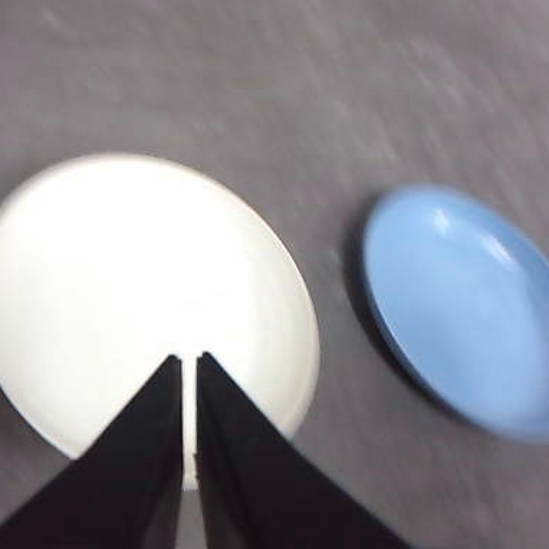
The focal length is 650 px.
Is the blue plate at [474, 309] beyond where the jaws end up after a 80 centimeters advance along their pointing direction?
(A) No
(B) Yes
Answer: A
Distance of the white plate at [138, 288] from the gripper fingertips?
(A) 7.2 centimeters
(B) 14.0 centimeters
(C) 27.1 centimeters
Answer: C
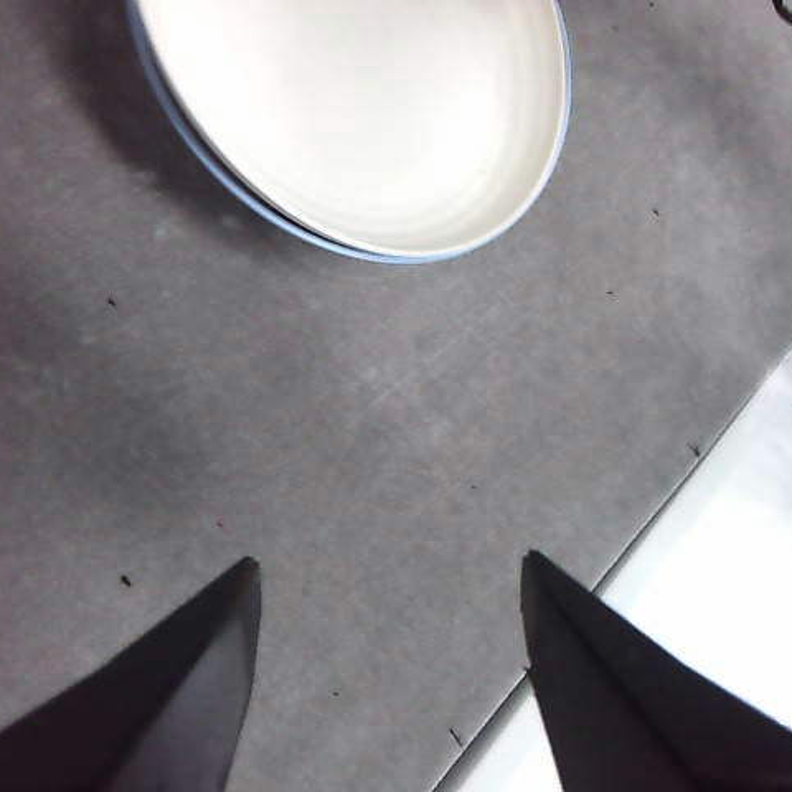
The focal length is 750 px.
Is the white plate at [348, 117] beyond where the jaws end up after a 20 centimeters advance along their pointing direction?
(A) Yes
(B) No
Answer: A
